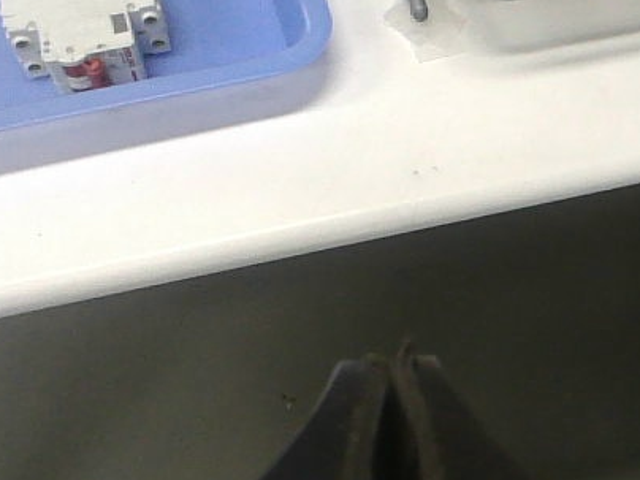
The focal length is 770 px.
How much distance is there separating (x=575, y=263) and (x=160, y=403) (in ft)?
2.181

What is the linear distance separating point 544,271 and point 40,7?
3.081 ft

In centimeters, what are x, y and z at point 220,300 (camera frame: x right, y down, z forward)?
(-13.1, 8.0, 105.1)

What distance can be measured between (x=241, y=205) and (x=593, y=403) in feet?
2.884

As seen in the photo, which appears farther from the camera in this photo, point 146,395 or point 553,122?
point 146,395

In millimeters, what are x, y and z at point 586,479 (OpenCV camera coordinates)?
(372, 334, 1065)

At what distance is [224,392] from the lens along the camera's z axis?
3.875 ft

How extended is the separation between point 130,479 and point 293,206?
0.861 metres

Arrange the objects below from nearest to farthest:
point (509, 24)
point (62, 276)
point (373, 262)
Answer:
point (62, 276), point (509, 24), point (373, 262)

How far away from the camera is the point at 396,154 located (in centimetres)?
40.1

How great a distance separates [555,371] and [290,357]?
0.402m

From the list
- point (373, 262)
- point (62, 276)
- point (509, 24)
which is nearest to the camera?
point (62, 276)

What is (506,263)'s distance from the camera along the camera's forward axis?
120.1 centimetres

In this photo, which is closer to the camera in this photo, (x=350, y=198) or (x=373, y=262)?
(x=350, y=198)

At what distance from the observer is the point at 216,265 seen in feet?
1.242

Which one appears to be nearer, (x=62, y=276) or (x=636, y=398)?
(x=62, y=276)

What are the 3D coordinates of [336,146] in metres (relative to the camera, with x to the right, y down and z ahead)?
(0.009, -0.049, 0.405)

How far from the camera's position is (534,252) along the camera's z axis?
3.936ft

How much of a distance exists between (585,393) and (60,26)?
945mm

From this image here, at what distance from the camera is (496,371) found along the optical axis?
1.142m

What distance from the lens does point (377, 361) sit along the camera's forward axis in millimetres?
119

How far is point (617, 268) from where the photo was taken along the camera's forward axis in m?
1.180

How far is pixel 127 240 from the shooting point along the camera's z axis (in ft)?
1.260
